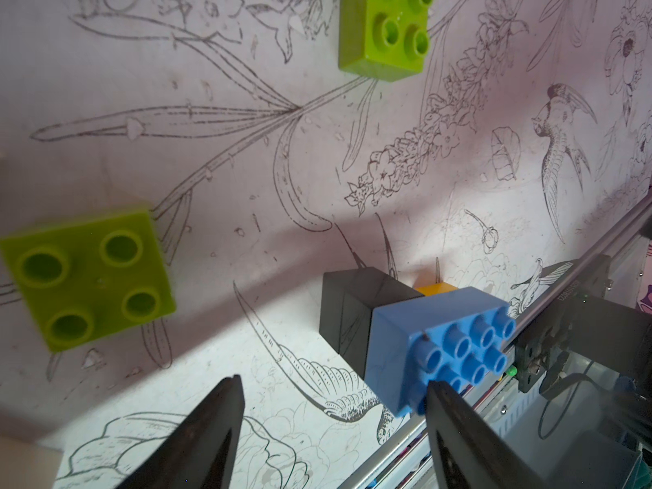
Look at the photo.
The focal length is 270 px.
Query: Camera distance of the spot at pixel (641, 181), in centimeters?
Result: 36.5 centimeters
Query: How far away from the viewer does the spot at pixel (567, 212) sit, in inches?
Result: 10.5 inches
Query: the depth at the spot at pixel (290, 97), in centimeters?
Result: 11.1 centimeters
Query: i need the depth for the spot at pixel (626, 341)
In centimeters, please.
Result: 24.8 centimeters
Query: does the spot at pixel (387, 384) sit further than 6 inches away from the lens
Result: No
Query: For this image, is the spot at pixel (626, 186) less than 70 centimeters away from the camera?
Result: Yes
